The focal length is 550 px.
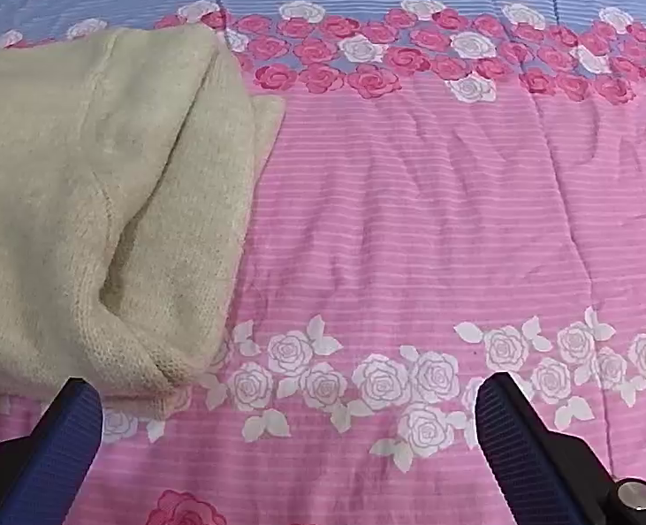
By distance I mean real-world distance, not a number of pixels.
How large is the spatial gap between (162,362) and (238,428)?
0.236ft

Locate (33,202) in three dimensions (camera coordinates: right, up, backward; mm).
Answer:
(-123, 25, -210)

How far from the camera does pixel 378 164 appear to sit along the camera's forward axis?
327 millimetres

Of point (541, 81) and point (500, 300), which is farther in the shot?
point (541, 81)

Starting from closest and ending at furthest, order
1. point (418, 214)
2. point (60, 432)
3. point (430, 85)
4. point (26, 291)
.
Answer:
1. point (60, 432)
2. point (26, 291)
3. point (418, 214)
4. point (430, 85)

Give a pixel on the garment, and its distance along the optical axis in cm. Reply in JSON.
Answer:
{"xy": [48, 212], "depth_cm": 20.2}

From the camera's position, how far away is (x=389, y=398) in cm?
24.7

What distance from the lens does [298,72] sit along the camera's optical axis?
1.248 feet

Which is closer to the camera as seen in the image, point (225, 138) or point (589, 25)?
point (225, 138)

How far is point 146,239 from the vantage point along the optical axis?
226 millimetres

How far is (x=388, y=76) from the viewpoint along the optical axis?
1.234 ft

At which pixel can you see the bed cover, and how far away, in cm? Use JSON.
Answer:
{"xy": [596, 221], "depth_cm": 30.2}

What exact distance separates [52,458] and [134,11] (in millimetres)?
455

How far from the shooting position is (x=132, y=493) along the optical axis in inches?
8.64

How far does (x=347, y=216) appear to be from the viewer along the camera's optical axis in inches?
12.00

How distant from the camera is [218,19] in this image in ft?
1.38

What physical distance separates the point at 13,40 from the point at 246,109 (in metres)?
0.31

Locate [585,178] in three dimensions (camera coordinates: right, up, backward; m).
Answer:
(0.169, 0.052, -0.321)

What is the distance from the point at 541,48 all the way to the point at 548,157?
0.13 m
